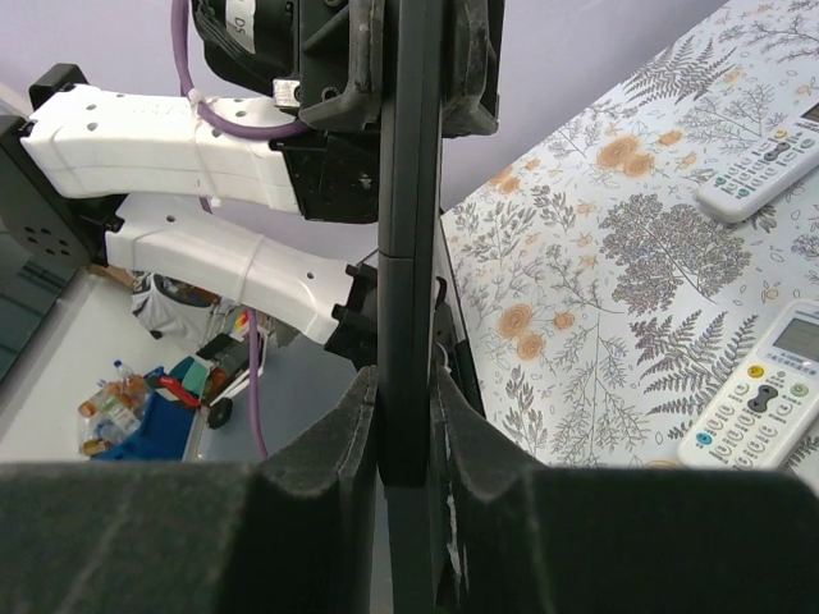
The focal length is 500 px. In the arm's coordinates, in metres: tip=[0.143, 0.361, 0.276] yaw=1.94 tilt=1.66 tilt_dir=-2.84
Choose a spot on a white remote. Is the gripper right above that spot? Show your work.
White remote: pixel (765, 169)
Spot straight below the gripper: (697, 598)
Error right in the image ≈ 0.167 m
Error up in the image ≈ 0.259 m
Image right, in the arm's axes = (cos(yaw), sin(yaw)) = (cos(1.94), sin(1.94)) = (-0.361, 0.933)
Image up, in the arm's axes = (-sin(yaw), cos(yaw)) = (-0.933, -0.361)
Move = error right × image right + error up × image up = 0.167 × (-0.361, 0.933) + 0.259 × (-0.933, -0.361) = (-0.302, 0.062) m
New position = tip + move = (0.143, 0.361) + (-0.302, 0.062) = (-0.159, 0.423) m
Length of the move = √((-0.302)² + 0.062²) = 0.308 m
Lined up (within 0.02 m)? 0.308 ≥ 0.02, so no
